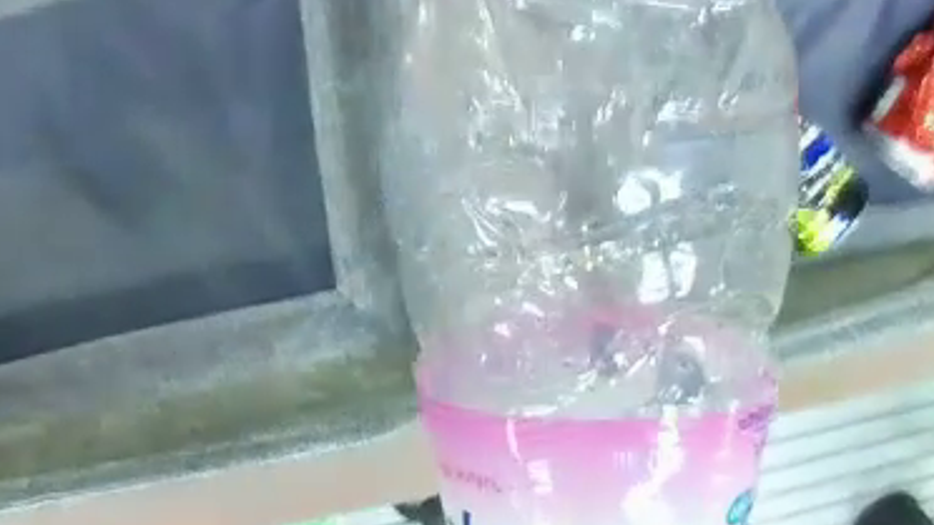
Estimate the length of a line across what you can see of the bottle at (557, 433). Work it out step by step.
Physical size ≈ 3.9 cm
Edge pixels: (425, 422), (760, 451)
Size in the image = √((760 − 425)² + (451 − 422)²) = 336 px
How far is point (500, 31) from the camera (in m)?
0.092
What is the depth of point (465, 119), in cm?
9.3
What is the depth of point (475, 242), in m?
0.095
